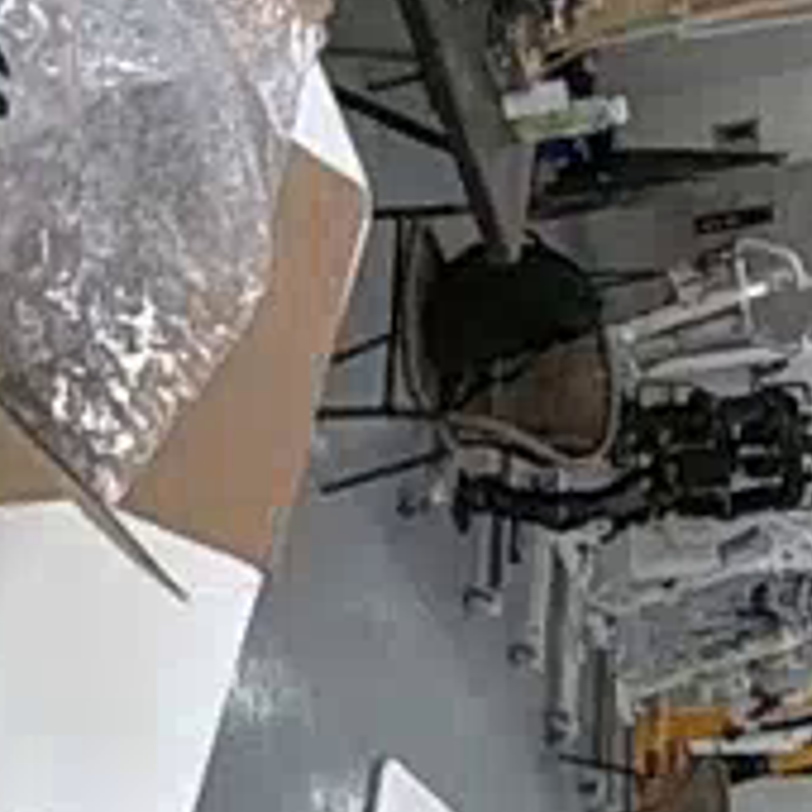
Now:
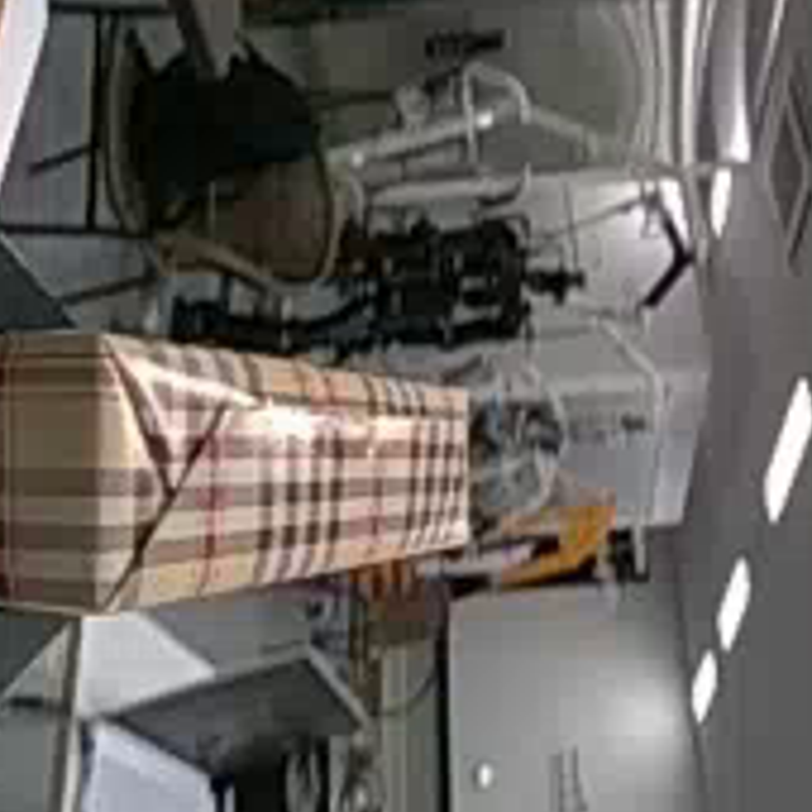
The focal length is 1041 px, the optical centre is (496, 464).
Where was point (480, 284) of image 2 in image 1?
[759, 452]
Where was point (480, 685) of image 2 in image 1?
out of view
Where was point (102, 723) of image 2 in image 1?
out of view
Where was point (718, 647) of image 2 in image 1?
out of view
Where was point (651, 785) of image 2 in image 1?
out of view
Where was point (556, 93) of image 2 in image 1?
out of view
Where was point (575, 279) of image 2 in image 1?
out of view
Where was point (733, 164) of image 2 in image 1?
out of view
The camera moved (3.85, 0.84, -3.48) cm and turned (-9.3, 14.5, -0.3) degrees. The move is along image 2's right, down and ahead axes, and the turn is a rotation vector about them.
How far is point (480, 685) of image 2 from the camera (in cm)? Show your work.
Match in image 1: out of view, so can't triangulate
Depth: about 689.3 cm
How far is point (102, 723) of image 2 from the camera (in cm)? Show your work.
Match in image 1: out of view, so can't triangulate
Depth: about 107.4 cm
